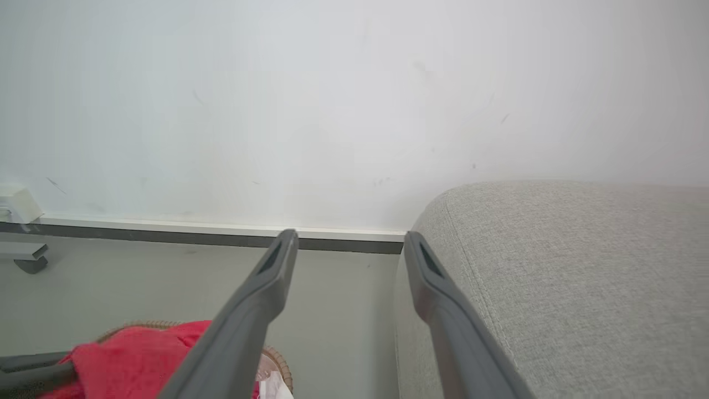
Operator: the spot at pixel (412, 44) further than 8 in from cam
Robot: yes
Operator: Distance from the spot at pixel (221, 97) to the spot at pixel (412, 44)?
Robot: 15 in
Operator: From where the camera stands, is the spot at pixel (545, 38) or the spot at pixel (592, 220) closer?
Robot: the spot at pixel (592, 220)
